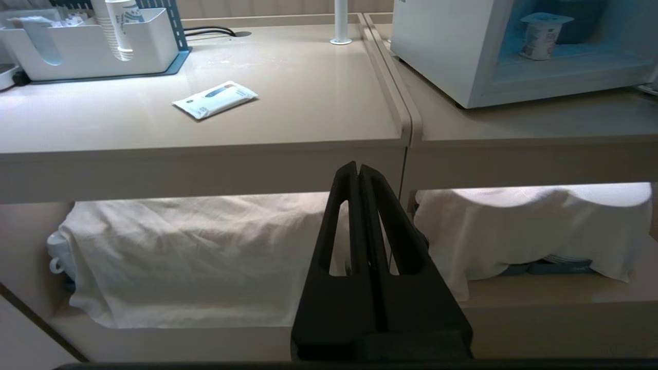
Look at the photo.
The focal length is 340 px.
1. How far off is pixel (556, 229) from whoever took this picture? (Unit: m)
The distance from the camera to pixel (556, 229) is 0.781 meters.
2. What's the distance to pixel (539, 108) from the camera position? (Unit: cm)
The camera sees pixel (539, 108) at a depth of 55.8 centimeters.
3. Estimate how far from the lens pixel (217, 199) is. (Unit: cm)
The distance between the lens and pixel (217, 199) is 83.7 centimeters.
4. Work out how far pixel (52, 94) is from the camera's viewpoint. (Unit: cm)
Along the camera's viewing axis, pixel (52, 94) is 65.7 centimeters out.
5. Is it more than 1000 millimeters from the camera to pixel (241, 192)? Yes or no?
No.
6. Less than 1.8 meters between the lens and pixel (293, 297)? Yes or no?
Yes.
